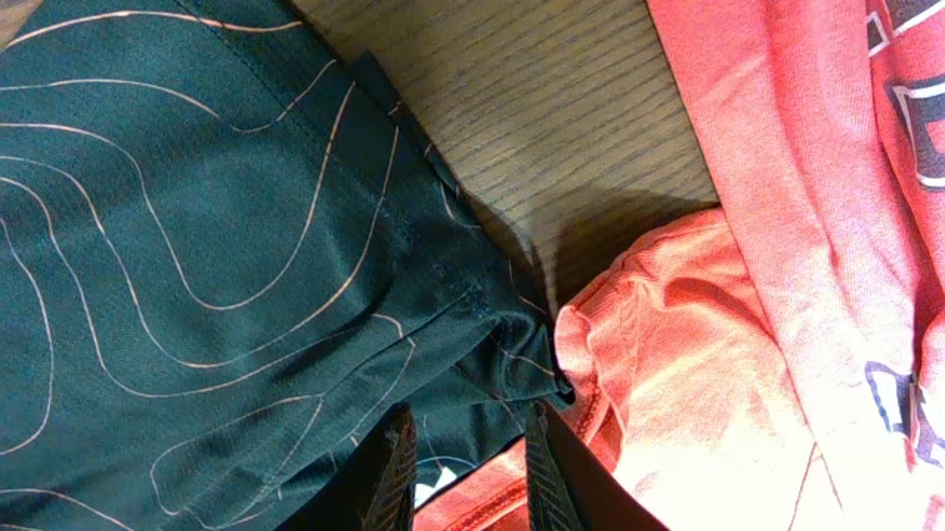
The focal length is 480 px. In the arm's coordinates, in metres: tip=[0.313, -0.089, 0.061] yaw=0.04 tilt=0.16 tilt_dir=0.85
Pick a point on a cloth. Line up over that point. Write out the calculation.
Cloth: pixel (260, 286)
Where the gripper would land: (447, 318)
Error right in the image ~ -0.058 m
Error up in the image ~ 0.009 m
Image right, in the arm's axes = (cos(yaw), sin(yaw)) = (cos(0.04), sin(0.04)) = (0.999, 0.040)
Image up, in the arm's axes = (-sin(yaw), cos(yaw)) = (-0.040, 0.999)
Move = error right * image right + error up * image up = -0.058 * (0.999, 0.040) + 0.009 * (-0.040, 0.999) = (-0.058, 0.007) m
Target = tip + move = (0.313, -0.089) + (-0.058, 0.007) = (0.255, -0.082) m
Distance to move = sqrt((-0.058)**2 + 0.007**2) = 0.058 m
Already lined up (within 0.02 m)? 0.058 >= 0.02, so no
